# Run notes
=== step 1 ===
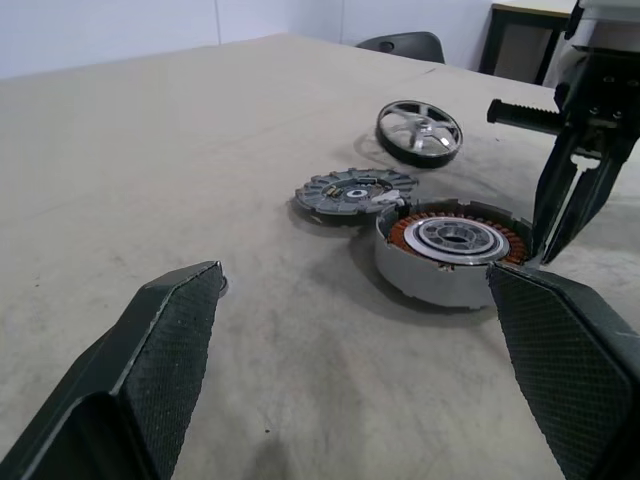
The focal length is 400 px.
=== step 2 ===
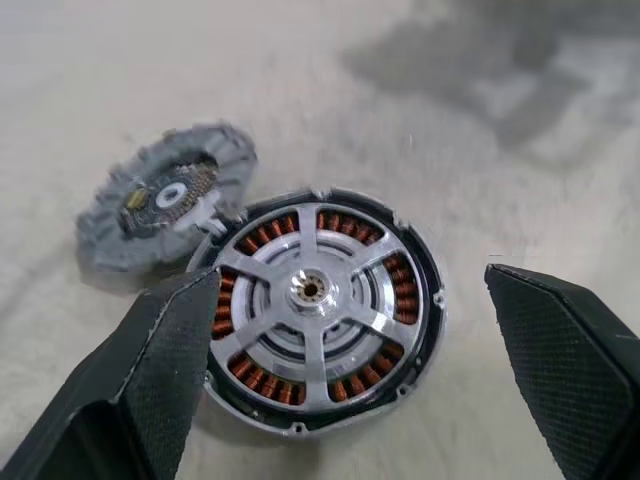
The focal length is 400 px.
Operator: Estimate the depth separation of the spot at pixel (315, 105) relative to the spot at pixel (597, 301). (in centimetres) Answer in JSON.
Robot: {"value_cm": 15.7}
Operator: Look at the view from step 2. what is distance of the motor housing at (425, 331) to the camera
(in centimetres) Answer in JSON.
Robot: {"value_cm": 14.0}
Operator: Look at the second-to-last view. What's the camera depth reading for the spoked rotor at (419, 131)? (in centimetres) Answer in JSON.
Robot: {"value_cm": 34.9}
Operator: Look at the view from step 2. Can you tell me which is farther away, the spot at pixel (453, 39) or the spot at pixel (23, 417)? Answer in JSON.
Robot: {"value": "spot at pixel (453, 39)"}
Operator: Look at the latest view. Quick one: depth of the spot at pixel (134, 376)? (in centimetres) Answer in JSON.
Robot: {"value_cm": 6.1}
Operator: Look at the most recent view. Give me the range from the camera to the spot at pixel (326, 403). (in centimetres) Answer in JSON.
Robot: {"value_cm": 12.9}
